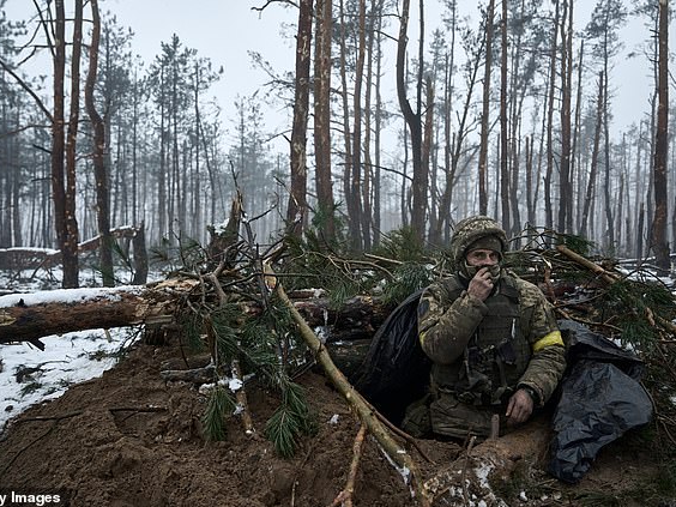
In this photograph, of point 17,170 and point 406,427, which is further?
point 17,170

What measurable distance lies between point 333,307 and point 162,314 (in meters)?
1.30

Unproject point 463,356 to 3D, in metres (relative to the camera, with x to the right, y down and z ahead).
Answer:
(0.81, 0.66, 2.88)

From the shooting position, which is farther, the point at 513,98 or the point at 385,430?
the point at 513,98

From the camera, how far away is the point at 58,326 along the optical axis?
303 centimetres

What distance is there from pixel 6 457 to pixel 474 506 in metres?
2.56

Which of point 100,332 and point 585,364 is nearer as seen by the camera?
point 585,364

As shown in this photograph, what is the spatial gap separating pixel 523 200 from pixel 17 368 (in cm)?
5987

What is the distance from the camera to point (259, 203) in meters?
52.9

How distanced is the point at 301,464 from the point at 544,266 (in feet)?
9.37

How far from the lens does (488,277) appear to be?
105 inches

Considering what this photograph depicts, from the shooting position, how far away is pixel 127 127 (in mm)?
31251

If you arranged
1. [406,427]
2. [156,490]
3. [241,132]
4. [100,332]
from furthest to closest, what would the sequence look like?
[241,132] → [100,332] → [406,427] → [156,490]

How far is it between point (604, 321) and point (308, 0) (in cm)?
677

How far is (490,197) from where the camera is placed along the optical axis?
2121 inches

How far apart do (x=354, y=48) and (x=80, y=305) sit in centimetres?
1833

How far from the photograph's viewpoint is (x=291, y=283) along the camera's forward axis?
12.9 ft

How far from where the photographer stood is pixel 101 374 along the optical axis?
3.51m

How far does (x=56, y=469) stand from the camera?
222cm

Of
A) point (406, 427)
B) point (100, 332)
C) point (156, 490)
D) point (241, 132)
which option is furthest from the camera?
point (241, 132)

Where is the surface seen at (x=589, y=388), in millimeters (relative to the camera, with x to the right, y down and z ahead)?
(1450, 782, 2595)

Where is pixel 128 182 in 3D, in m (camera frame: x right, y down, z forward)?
(-19.09, -6.45, 40.17)

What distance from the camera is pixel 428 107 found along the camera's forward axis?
11068 millimetres
